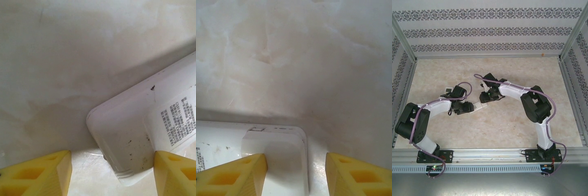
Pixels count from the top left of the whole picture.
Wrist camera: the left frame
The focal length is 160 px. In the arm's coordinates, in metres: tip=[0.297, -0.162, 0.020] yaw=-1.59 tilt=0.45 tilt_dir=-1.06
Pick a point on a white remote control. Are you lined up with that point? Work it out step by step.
White remote control: at (158, 118)
Spot straight below the gripper: (112, 157)
Offset right in the picture ≈ 0.023 m
Offset up in the picture ≈ 0.024 m
Picture right, in the arm's axes = (cos(yaw), sin(yaw)) = (cos(-1.59), sin(-1.59)) = (-0.019, -1.000)
Picture up, in the arm's axes = (-sin(yaw), cos(yaw)) = (1.000, -0.019)
Move = offset right × picture right + offset up × picture up = 0.023 × (-0.019, -1.000) + 0.024 × (1.000, -0.019) = (0.024, -0.023) m
Goal = tip + move = (0.297, -0.162) + (0.024, -0.023) = (0.321, -0.185) m
Distance to move = √(0.024² + (-0.023)²) = 0.033 m
Lined up (within 0.02 m)? 0.033 ≥ 0.02, so no
